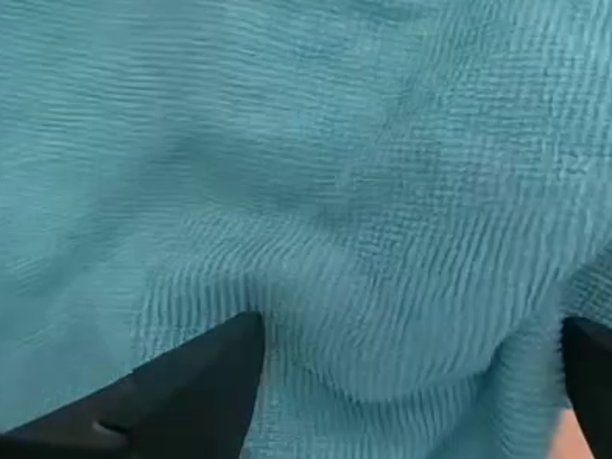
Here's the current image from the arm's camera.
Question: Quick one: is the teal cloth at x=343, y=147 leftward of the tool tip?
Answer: Yes.

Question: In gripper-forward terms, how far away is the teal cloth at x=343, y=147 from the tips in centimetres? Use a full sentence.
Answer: Looking down the gripper's axis, the fingertips are behind the teal cloth at x=343, y=147 by 1.7 cm.

